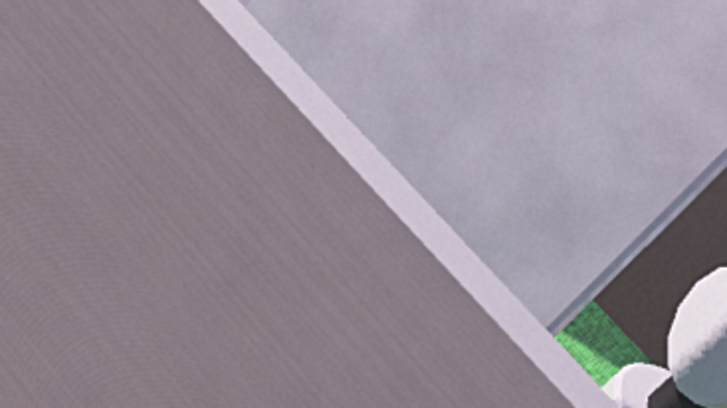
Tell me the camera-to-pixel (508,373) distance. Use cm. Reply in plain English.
That's 43.3 cm.
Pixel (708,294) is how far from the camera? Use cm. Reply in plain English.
Estimated at 99.5 cm.
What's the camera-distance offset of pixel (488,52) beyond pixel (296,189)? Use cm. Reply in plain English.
Roughly 19.8 cm.
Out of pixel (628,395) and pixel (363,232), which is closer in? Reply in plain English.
Pixel (363,232), it seems.
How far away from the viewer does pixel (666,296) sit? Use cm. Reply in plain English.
Looks like 152.0 cm.
